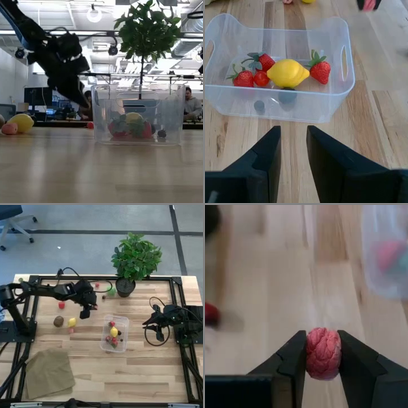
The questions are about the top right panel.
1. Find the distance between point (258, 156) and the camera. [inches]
Roughly 2.6 inches.
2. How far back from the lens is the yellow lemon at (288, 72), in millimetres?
266 millimetres.
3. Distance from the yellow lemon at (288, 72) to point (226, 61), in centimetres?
Around 12.7 centimetres.
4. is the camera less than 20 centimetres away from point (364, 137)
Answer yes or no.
no
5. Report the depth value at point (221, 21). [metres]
Depth: 0.275 metres.
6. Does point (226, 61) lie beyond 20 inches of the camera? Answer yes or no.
no
